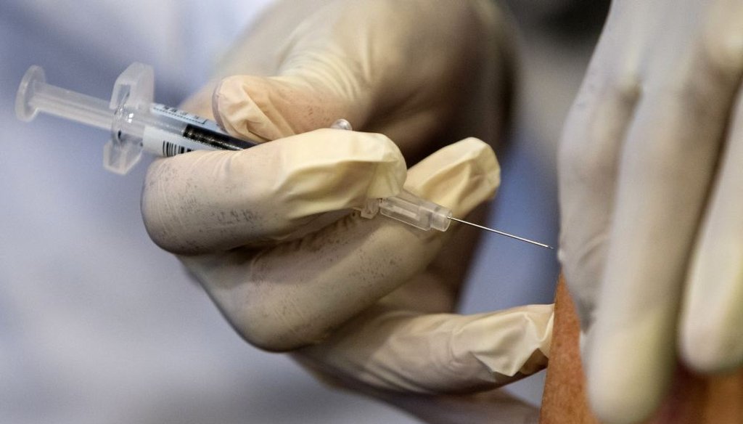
[request] What is the longest dimension of the thin metal needle located at (501, 233) (metres)?
[reply] That's around 0.024 meters.
[request] What is the depth value of the thin metal needle located at (501, 233) (metres)?
[reply] 0.241 meters.
[request] For this image, determine the depth of the latex glove located at (339, 258). I need it in metres.
[reply] The latex glove located at (339, 258) sits about 0.240 meters away.
